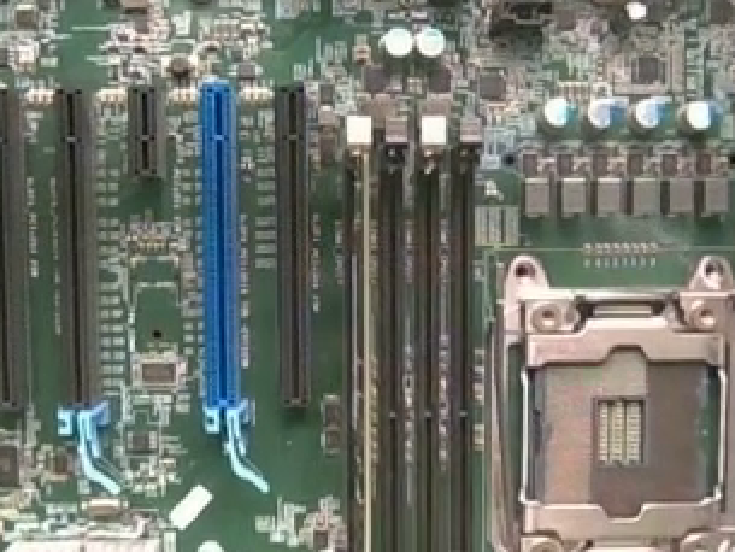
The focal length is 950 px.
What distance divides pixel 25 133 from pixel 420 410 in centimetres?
14.0

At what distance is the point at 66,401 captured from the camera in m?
0.27

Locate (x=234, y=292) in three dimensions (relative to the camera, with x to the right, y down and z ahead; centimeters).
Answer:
(-3.8, 0.5, 27.3)

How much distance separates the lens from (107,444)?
0.28m

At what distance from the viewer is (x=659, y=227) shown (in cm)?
28.5

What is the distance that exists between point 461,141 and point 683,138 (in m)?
0.07

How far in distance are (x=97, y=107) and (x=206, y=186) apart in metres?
0.04

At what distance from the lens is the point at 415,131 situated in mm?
277

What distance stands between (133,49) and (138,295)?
71 millimetres

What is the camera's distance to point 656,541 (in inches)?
11.22

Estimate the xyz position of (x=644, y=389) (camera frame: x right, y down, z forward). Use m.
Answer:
(0.082, 0.034, 0.283)

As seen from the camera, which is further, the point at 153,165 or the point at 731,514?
the point at 731,514

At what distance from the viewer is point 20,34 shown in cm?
27.0

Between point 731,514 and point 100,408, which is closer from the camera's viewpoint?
point 100,408

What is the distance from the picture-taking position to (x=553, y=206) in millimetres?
281

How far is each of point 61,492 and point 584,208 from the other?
0.571 feet

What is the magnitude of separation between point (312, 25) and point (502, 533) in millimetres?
160

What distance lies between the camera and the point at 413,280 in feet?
0.92

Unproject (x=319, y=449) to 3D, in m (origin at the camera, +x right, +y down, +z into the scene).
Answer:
(-0.014, 0.052, 0.280)

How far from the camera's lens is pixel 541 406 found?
281mm
